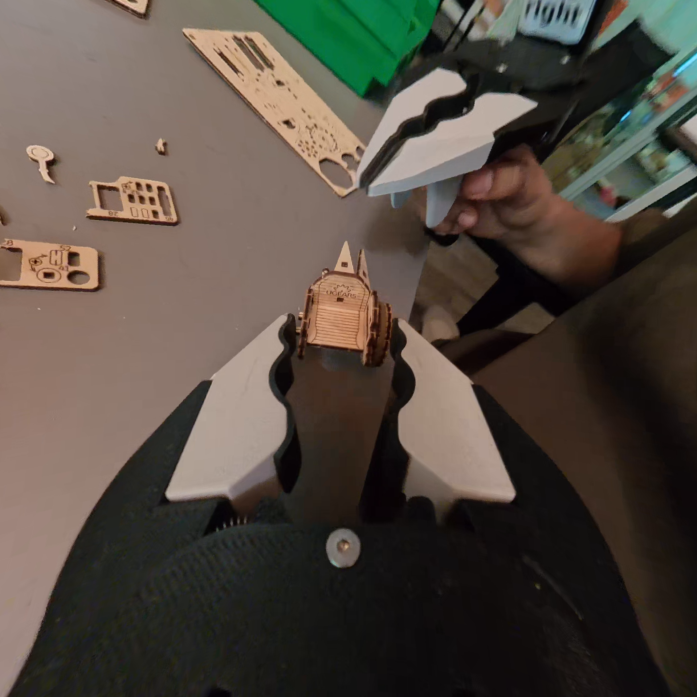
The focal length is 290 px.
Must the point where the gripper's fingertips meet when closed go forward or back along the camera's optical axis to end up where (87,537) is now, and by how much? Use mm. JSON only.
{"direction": "back", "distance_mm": 98}

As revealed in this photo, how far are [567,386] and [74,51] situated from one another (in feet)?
1.20

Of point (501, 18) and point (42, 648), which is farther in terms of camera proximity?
point (501, 18)

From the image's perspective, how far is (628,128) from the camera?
3256 mm

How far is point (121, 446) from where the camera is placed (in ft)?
0.37

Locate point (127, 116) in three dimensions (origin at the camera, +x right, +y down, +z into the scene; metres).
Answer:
(-0.132, -0.138, 0.174)

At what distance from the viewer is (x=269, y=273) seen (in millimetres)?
181

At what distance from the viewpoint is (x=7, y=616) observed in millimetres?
85

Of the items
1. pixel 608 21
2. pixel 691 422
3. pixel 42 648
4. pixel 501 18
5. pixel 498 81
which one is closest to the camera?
pixel 42 648

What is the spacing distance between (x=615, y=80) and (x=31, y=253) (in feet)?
7.31

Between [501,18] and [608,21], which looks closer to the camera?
[501,18]

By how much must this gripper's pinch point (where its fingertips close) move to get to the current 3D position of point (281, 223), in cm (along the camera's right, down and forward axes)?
(-4.6, -7.2, 5.0)

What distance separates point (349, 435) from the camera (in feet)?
0.54

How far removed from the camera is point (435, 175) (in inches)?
5.58

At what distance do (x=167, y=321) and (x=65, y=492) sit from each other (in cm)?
7.5

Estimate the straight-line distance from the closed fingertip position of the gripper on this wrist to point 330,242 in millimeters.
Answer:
94

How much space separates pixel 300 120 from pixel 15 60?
6.89 inches

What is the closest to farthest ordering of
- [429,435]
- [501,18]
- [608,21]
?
1. [429,435]
2. [501,18]
3. [608,21]

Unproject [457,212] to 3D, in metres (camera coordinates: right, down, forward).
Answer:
(0.082, -0.101, 0.218)

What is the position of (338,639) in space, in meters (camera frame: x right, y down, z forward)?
(-0.001, 0.040, 0.041)

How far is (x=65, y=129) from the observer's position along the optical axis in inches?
5.98

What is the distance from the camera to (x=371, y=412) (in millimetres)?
177

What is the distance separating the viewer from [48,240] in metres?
0.13

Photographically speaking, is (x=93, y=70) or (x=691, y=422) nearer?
(x=691, y=422)

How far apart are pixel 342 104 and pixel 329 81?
35 mm

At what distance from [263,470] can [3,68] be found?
0.24 m

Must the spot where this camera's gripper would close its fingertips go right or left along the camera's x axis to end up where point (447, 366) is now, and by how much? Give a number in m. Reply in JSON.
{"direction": "right", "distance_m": 0.034}
